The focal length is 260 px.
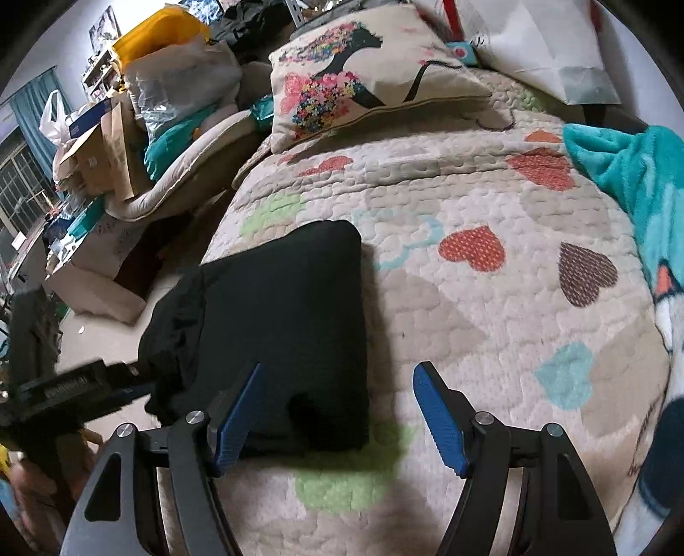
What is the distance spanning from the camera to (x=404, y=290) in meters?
0.223

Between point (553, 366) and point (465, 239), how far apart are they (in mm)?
145

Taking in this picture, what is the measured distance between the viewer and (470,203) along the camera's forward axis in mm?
253

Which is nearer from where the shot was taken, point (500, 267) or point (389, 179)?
point (500, 267)

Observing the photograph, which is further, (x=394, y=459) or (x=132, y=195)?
(x=132, y=195)

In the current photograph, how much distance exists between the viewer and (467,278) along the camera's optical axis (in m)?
0.210

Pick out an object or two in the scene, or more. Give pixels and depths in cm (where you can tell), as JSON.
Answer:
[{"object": "yellow bag", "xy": [162, 31]}, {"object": "floral cushion", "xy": [363, 72], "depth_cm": 30.2}]

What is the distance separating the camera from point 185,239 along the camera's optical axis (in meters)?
1.181

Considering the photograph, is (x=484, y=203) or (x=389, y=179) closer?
(x=484, y=203)

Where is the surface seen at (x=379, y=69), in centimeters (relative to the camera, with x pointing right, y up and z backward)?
(6.4, 34.8, -29.3)

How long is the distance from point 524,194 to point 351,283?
0.768ft

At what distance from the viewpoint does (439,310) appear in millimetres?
202

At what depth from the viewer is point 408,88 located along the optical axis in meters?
0.297

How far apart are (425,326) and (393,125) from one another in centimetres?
37.6

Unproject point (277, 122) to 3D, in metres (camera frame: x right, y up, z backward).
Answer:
(-0.108, 0.303, -0.385)

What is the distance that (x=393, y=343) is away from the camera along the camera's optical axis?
19.8 centimetres

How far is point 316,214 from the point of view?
31.4 centimetres

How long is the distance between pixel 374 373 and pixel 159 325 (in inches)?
7.87
